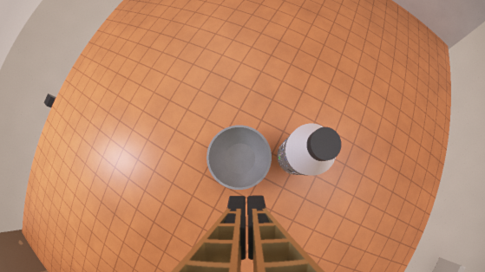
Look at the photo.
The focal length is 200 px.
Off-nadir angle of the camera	11°
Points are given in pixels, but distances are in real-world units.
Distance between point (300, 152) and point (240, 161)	0.123 m
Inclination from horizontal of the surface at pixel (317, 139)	0°
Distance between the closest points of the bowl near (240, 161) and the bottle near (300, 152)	0.011 m
